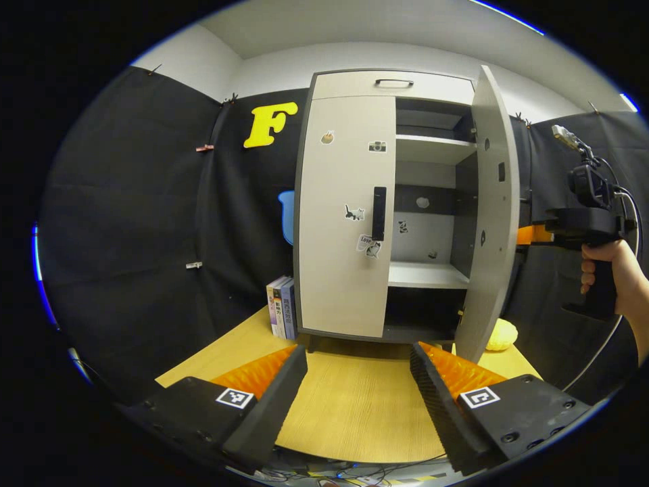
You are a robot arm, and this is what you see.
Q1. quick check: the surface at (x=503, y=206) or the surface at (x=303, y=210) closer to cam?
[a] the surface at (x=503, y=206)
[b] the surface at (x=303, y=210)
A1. [a]

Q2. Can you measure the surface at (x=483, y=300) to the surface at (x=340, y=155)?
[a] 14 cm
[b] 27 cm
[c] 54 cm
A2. [c]

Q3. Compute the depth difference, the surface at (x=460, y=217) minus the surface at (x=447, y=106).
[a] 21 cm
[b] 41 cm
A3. [a]

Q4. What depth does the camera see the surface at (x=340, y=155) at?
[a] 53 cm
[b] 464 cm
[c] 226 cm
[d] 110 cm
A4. [a]

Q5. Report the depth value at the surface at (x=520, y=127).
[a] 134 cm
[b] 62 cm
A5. [b]

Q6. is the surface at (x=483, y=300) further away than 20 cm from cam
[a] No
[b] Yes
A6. [b]

